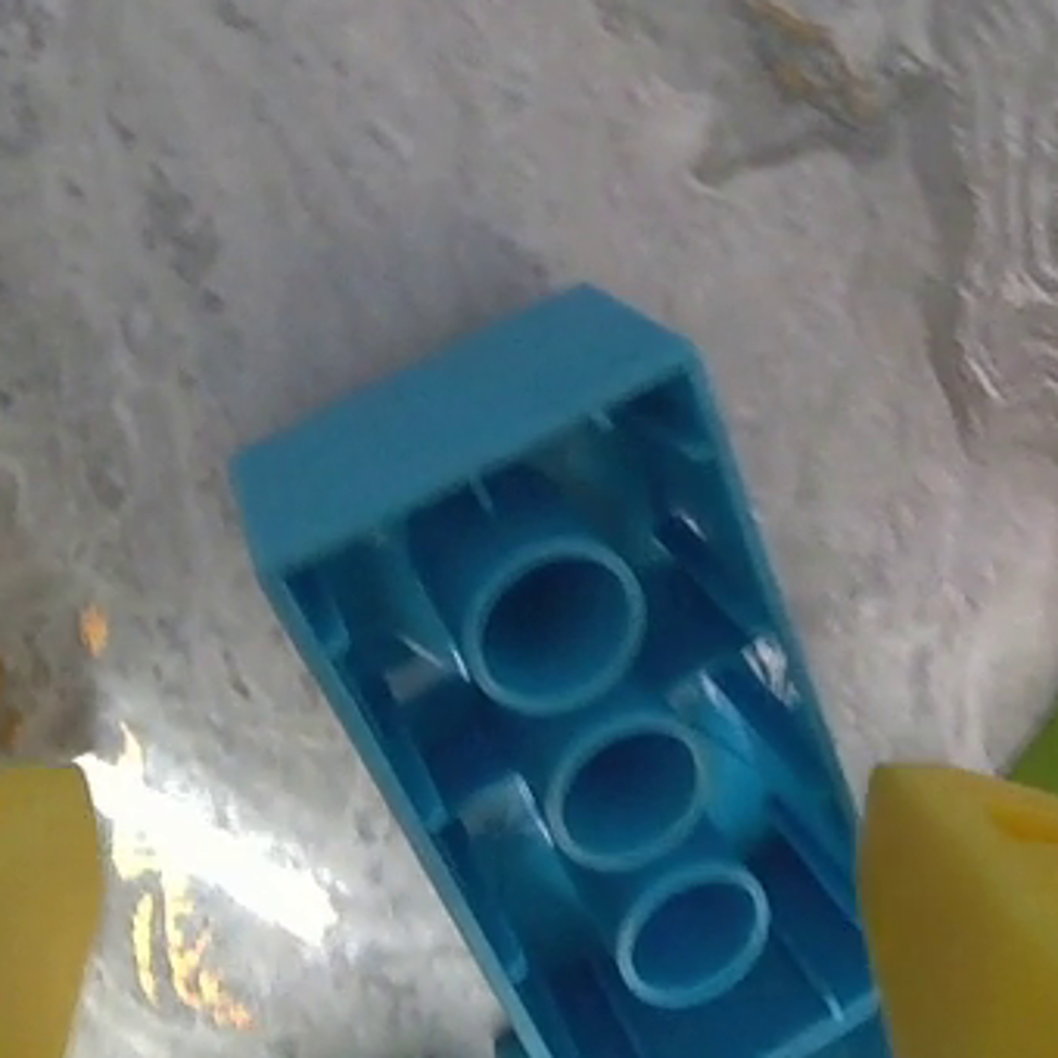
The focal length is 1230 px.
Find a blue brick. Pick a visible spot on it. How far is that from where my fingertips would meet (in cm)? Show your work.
Where the fingertips would meet: pixel (477, 831), depth: about 9.3 cm
Blue brick: pixel (511, 558), depth: about 8.1 cm
Forward = object depth - fingertip depth = 8.1 - 9.3 = -1.2 cm
Right of the fingertips: about 0.2 cm
Down from the fingertips: about -2.3 cm
Distance = sqrt(forward^2 + right^2 + down^2) = sqrt((-1.2)^2 + 0.2^2 + (-2.3)^2) = 2.6 cm
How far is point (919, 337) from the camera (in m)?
0.113
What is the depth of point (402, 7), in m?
0.091
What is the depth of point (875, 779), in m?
0.090
